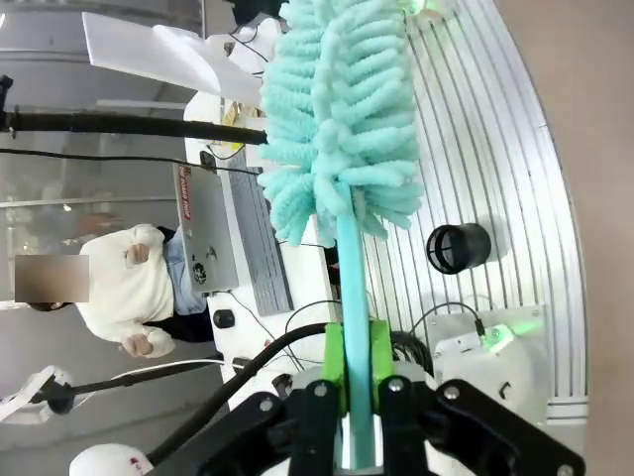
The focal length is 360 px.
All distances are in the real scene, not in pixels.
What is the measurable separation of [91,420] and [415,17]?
223.2 centimetres

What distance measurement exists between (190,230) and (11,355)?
160.1cm

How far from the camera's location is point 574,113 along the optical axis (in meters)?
0.337

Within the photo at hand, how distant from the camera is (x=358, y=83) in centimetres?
14.9

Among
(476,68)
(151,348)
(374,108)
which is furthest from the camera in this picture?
(151,348)

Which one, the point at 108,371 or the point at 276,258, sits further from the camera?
the point at 108,371

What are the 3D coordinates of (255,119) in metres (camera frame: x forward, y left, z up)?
(0.877, 0.140, 0.328)

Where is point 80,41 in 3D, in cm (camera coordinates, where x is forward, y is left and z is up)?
(189.3, 163.3, 147.3)

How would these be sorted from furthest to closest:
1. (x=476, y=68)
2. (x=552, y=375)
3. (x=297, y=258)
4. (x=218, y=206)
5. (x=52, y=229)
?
(x=52, y=229) > (x=218, y=206) > (x=297, y=258) > (x=476, y=68) > (x=552, y=375)

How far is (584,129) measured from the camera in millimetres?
330

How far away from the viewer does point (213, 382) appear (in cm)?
204.7

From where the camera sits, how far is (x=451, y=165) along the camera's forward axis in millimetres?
619

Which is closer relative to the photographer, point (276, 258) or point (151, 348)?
point (276, 258)

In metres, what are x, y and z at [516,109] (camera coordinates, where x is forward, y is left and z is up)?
(0.507, -0.347, 0.232)

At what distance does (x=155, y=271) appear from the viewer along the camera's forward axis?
130.9 cm

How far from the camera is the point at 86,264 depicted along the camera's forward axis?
118.7 cm

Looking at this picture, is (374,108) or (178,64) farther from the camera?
(178,64)

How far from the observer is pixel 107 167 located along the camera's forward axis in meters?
1.936

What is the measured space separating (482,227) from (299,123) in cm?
51.7

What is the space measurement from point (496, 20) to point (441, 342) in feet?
1.963

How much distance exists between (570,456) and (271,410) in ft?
0.290

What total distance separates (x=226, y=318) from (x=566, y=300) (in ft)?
2.779

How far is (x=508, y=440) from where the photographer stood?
0.252ft
